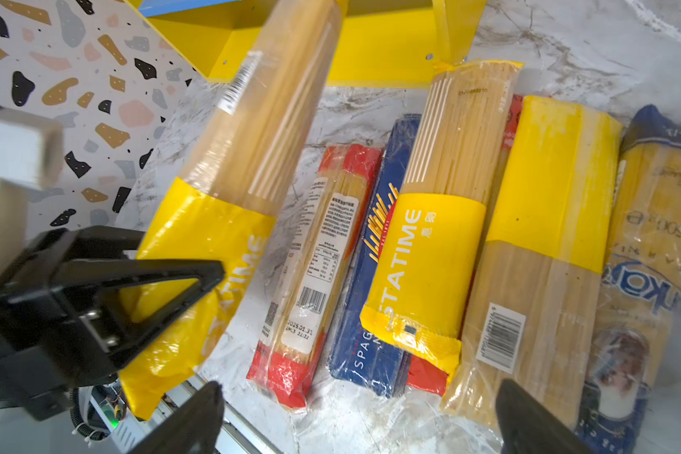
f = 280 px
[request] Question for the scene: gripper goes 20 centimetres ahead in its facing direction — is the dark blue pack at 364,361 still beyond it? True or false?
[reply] False.
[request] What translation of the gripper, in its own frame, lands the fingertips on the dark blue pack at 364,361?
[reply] Right by 0.6 centimetres, down by 12.0 centimetres, forward by 11.4 centimetres.
